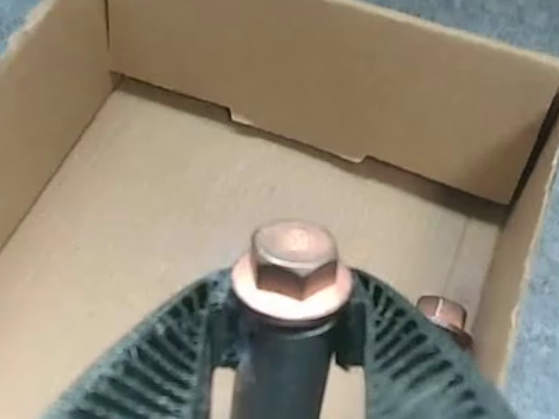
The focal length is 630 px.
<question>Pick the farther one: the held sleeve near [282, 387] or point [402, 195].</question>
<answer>point [402, 195]</answer>
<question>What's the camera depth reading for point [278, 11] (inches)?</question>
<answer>approx. 7.4 inches</answer>
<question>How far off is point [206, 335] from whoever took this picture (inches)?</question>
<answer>approx. 4.2 inches</answer>
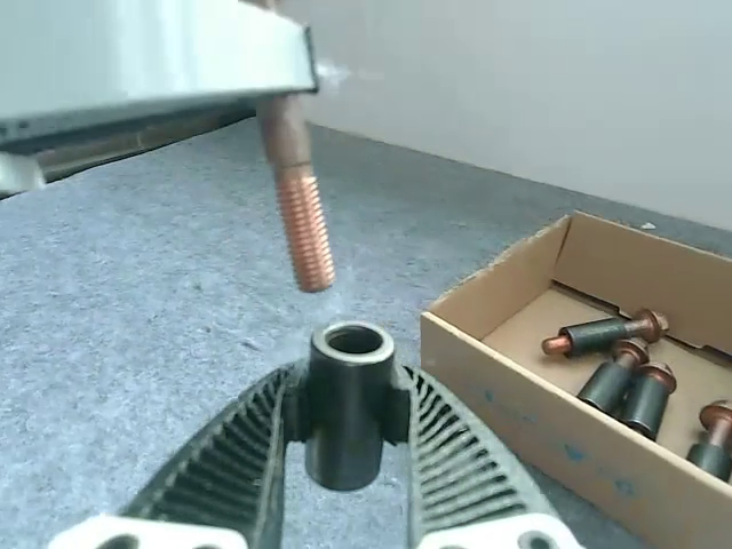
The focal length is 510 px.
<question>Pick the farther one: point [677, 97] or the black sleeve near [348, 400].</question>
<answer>point [677, 97]</answer>
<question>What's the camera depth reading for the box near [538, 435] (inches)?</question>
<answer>approx. 9.2 inches</answer>
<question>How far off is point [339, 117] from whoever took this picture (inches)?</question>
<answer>approx. 26.3 inches</answer>
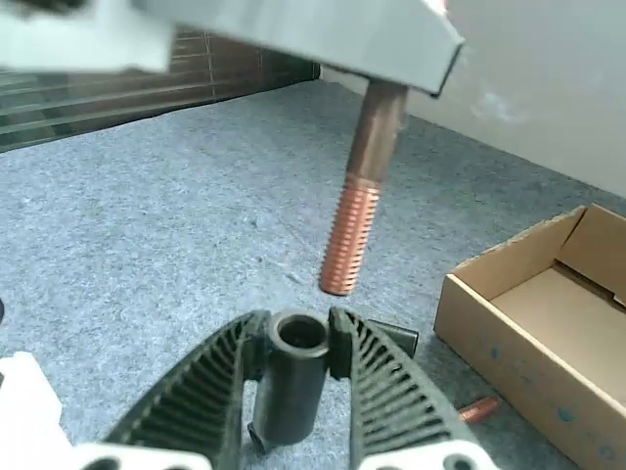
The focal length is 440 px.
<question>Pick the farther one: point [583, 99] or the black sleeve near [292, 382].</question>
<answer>point [583, 99]</answer>
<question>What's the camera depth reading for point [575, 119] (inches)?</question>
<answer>approx. 18.0 inches</answer>
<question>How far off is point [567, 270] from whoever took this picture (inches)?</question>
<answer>approx. 13.6 inches</answer>
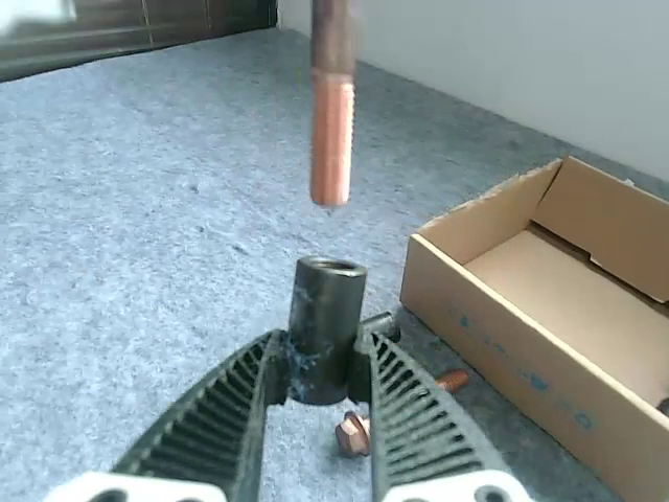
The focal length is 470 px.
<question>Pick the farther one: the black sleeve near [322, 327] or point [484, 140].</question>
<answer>point [484, 140]</answer>
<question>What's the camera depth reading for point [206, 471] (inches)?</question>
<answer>approx. 3.0 inches</answer>
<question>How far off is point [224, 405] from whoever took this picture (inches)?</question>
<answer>approx. 3.6 inches</answer>
